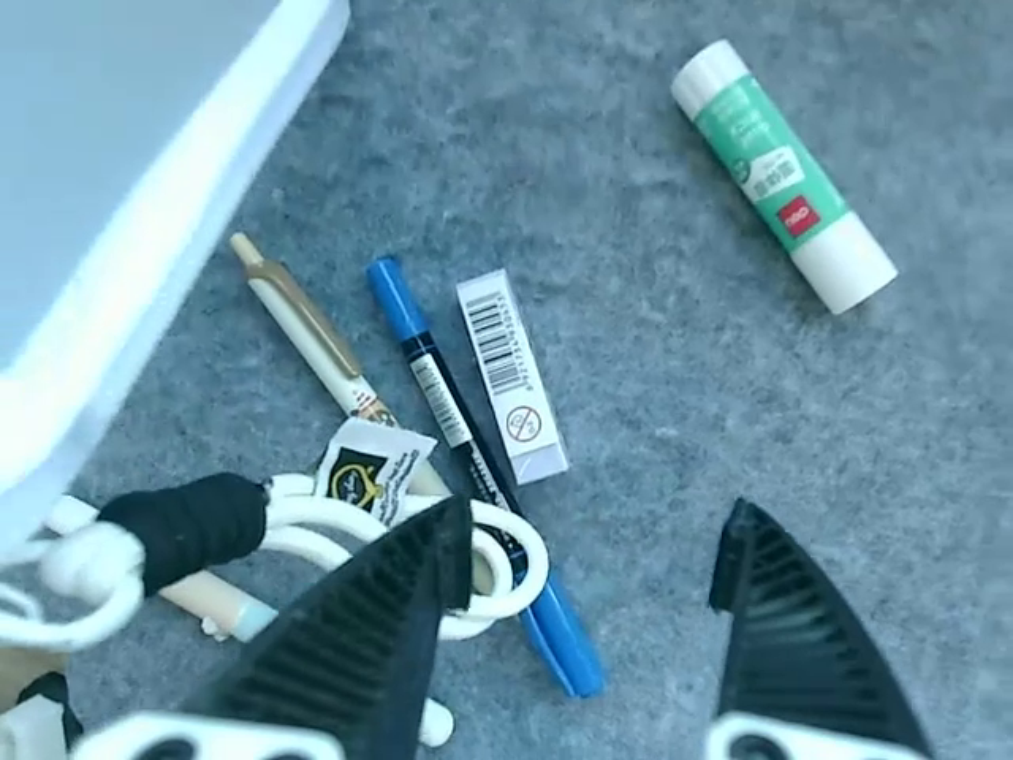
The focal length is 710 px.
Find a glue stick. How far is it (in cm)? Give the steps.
Pixel: (782, 176)
Opposite edges: (692, 58), (868, 296)
Size in pixels = √((868 - 692)² + (296 - 58)²) = 296 px
Real size ≈ 8.3 cm
Distance = focal length · real size / size in pixels = 710 · 8.3 / 296 = 19.9 cm
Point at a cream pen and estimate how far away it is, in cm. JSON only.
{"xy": [315, 341], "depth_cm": 21.6}
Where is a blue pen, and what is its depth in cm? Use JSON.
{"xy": [474, 475], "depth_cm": 21.1}
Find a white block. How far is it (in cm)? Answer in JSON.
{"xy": [510, 376], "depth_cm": 20.3}
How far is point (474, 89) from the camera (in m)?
0.22
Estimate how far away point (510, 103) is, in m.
0.22
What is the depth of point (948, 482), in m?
0.21
